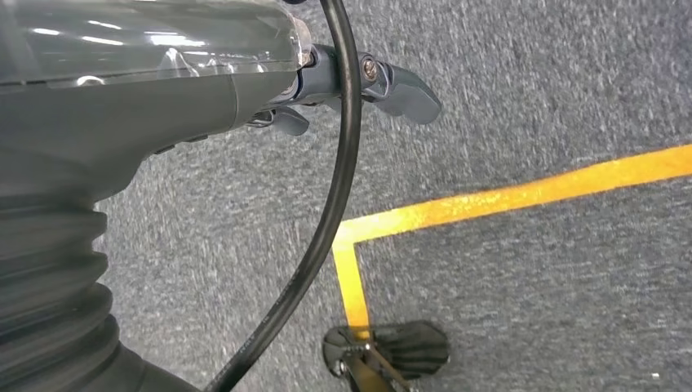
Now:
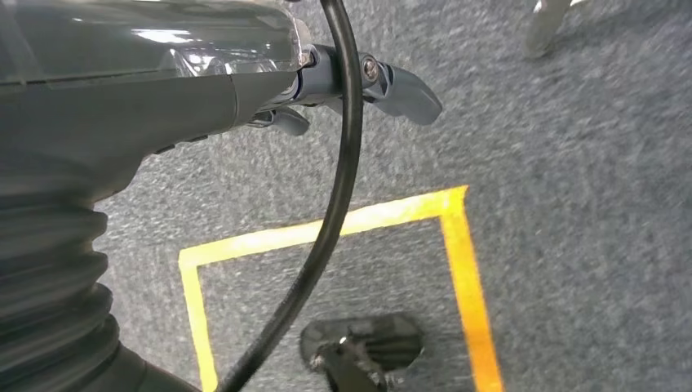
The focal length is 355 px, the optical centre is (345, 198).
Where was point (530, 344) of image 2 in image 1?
[542, 352]
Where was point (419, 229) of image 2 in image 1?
[429, 234]
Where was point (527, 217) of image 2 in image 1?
[540, 223]
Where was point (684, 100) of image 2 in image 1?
out of view
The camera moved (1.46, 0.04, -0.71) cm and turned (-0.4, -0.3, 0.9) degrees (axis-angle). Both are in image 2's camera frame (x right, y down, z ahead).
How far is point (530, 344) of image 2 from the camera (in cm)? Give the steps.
In image 1: (542, 352)
Lens distortion: small
Corrected for the turn = (542, 352) rotated by (0.4, 0.3, -0.9) degrees = (546, 346)
Shift in x = 546 - 530 = 16 px
Pixels from centre = 546 - 345 = 201 px
Depth = (focal length * move right - pixels from centre * move ahead) / shift = (355 * 1.46 - 201 * (-0.71)) / 16 = (518.3 - (-142.71)) / 16 = 661.01 / 16 = 41.3 cm
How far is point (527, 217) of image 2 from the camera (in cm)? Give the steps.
In image 1: (540, 223)
Lens distortion: small
Corrected for the turn = (540, 223) rotated by (0.4, 0.3, -0.9) degrees = (543, 217)
Shift in x = 543 - 527 = 16 px
Pixels from centre = 543 - 345 = 198 px
Depth = (focal length * move right - pixels from centre * move ahead) / shift = (355 * 1.46 - 198 * (-0.71)) / 16 = (518.3 - (-140.58)) / 16 = 658.88 / 16 = 41.2 cm
